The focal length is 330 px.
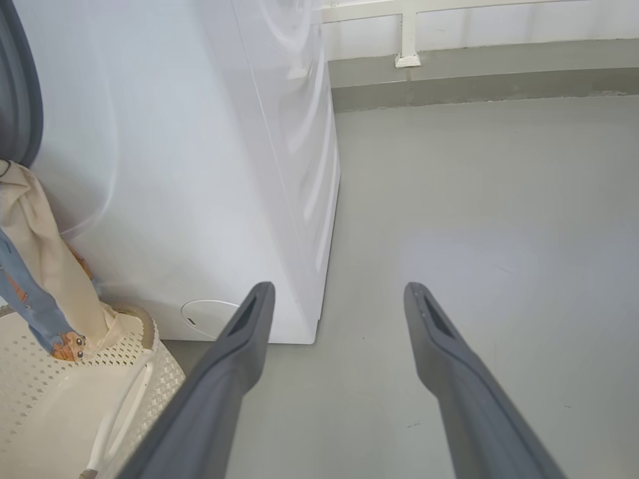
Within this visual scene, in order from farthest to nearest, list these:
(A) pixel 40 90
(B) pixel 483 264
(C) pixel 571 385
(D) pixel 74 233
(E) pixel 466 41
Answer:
(E) pixel 466 41, (B) pixel 483 264, (C) pixel 571 385, (D) pixel 74 233, (A) pixel 40 90

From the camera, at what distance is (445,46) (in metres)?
0.95

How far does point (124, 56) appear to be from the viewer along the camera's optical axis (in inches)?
7.17

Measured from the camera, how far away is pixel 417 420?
359mm

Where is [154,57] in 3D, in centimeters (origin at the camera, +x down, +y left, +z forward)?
(-10.0, 9.1, 18.0)

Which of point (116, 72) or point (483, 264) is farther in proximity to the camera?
point (483, 264)

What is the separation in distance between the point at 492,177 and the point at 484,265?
232 mm

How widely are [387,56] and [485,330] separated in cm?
82.2

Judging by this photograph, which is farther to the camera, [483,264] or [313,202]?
[483,264]

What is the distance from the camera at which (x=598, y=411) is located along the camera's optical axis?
333mm

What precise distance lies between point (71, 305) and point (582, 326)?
564mm

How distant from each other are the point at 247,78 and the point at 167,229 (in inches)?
5.77

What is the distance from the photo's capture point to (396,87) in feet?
2.77

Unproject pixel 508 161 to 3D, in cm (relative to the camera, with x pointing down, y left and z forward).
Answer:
(-15.9, -38.3, 66.1)

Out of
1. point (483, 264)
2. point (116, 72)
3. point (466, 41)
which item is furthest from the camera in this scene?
point (466, 41)

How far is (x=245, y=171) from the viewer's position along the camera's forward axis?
0.753ft

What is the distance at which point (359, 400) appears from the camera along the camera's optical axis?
15.15 inches

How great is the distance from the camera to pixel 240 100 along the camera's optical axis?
20.5 cm

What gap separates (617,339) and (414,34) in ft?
2.59

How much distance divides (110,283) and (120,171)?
0.17 m

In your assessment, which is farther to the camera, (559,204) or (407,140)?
(407,140)

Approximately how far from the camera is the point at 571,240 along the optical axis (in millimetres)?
495

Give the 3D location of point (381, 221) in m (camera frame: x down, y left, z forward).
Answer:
(-0.031, -0.110, 0.588)
